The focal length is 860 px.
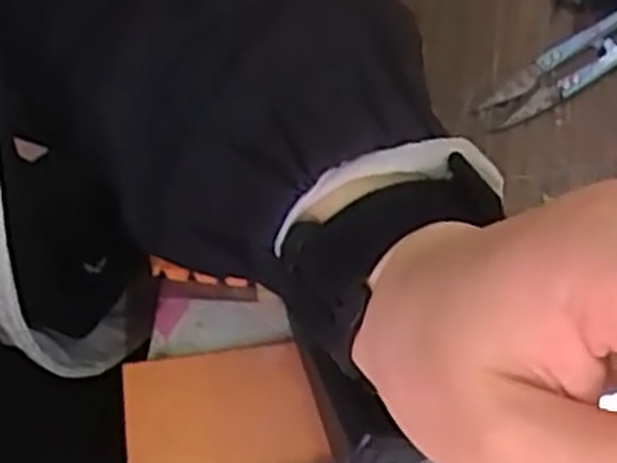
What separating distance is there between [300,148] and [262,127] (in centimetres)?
1.4

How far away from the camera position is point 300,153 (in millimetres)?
239

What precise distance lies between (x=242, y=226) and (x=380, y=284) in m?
0.051

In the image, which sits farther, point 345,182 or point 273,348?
point 273,348

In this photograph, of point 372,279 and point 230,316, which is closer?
point 372,279

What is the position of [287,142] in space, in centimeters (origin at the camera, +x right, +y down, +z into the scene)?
(-0.5, -2.4, 24.2)

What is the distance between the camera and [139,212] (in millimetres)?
280

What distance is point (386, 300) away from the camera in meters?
0.215

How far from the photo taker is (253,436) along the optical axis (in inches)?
12.08

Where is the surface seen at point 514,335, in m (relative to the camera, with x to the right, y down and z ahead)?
(0.041, 0.021, 0.169)

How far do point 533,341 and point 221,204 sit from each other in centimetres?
11.6

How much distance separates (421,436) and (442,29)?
220 millimetres

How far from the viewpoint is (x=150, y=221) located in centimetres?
27.9

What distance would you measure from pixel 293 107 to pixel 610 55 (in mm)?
177

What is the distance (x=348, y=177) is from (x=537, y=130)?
147 mm

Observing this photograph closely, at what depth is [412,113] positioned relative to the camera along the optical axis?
26.3 cm

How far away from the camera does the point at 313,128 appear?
24.1 centimetres

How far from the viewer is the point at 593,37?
1.177 feet

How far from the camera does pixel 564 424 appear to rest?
0.550 feet

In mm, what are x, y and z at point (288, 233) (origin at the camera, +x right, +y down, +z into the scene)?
(-5, 1, 244)
